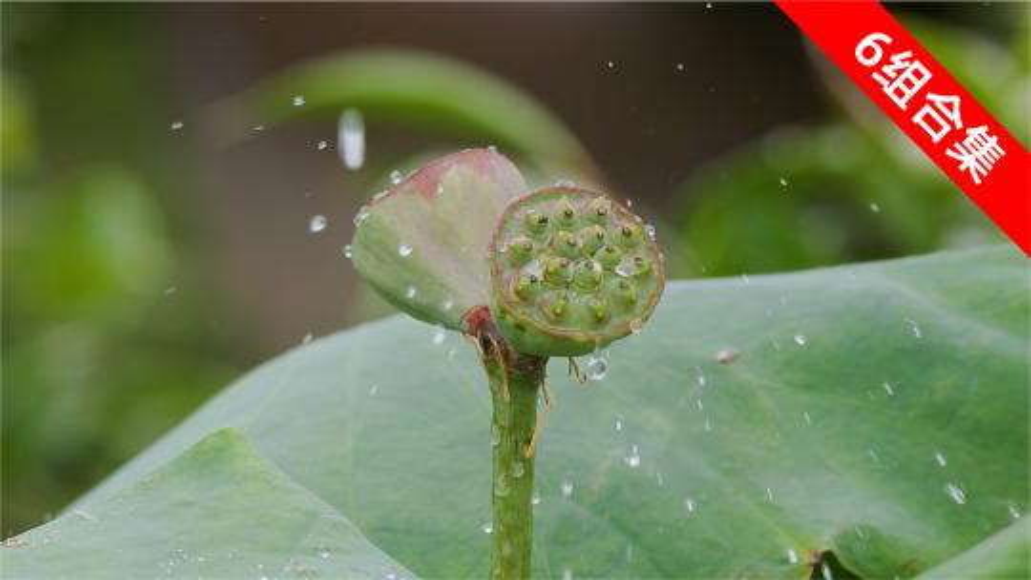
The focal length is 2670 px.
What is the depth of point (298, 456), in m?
1.35
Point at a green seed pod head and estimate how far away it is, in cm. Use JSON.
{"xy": [571, 273], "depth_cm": 99.8}
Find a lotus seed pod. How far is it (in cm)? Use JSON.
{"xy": [440, 235], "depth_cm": 103.4}
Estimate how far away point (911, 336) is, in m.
1.45
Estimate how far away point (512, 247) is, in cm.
100.2
